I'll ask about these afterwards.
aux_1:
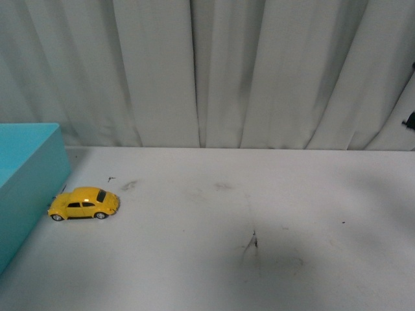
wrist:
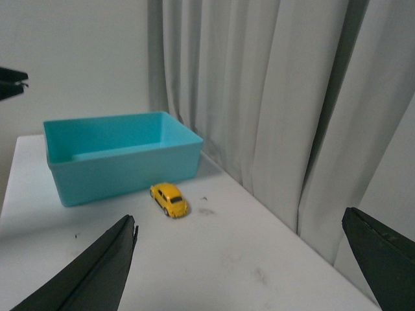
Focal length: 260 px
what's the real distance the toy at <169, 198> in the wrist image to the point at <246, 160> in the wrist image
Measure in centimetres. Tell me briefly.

Somewhere around 20 cm.

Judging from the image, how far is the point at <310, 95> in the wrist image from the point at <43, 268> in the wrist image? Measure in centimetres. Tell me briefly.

Roughly 48 cm in a straight line.

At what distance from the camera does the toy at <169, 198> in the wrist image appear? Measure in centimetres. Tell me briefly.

Close to 50 cm.

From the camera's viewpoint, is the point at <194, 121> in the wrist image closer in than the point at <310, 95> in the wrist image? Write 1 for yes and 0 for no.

0

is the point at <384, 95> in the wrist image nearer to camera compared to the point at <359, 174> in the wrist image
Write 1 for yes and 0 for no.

1

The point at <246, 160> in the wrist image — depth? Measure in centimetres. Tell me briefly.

58 cm, roughly.

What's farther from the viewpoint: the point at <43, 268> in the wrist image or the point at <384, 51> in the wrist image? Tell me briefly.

The point at <43, 268> in the wrist image is farther.

